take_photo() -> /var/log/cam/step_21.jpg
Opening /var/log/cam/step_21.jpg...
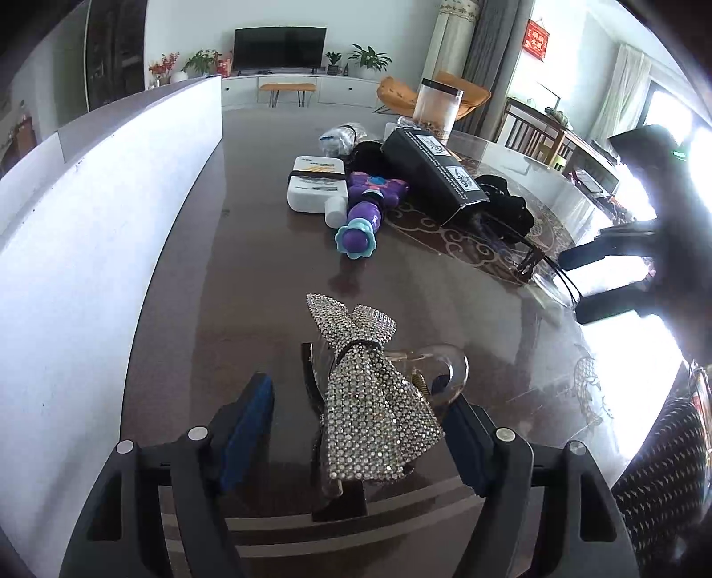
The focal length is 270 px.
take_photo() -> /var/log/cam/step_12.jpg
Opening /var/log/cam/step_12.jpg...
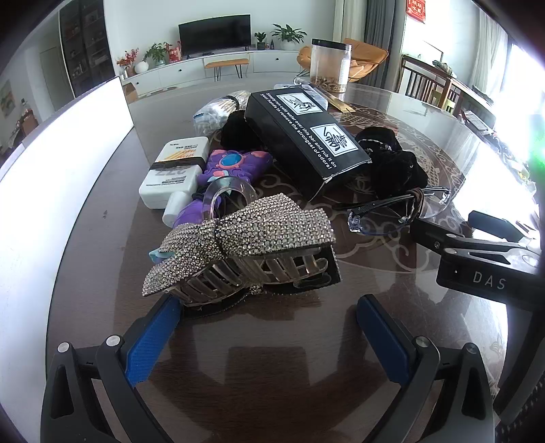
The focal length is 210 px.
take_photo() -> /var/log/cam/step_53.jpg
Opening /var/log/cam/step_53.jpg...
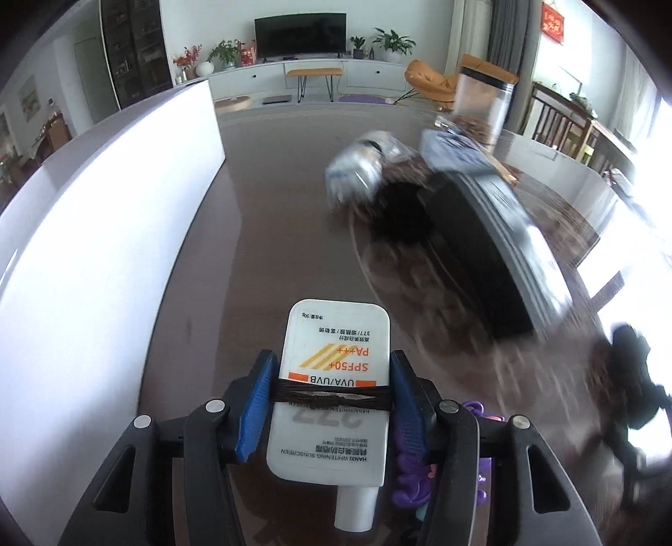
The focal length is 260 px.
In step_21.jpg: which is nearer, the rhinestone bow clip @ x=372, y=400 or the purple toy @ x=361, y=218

Closer: the rhinestone bow clip

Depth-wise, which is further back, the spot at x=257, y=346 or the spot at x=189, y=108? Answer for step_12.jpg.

Looks like the spot at x=189, y=108.

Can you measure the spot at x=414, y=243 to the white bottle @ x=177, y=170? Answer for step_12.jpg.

About 200mm.

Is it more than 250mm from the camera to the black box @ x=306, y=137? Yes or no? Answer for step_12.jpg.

No

